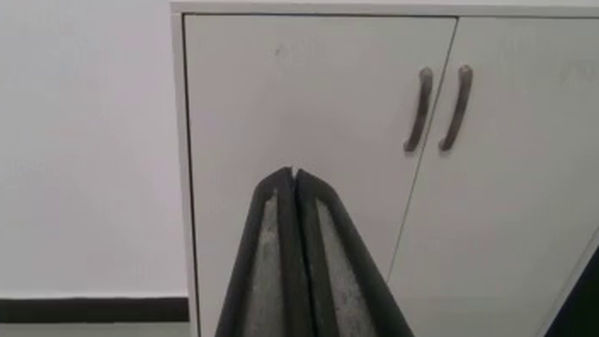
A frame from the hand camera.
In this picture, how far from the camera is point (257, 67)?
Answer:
57.9 centimetres.
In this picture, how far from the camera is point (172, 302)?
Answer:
122.7 centimetres.
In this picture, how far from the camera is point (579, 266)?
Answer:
83.3 centimetres.
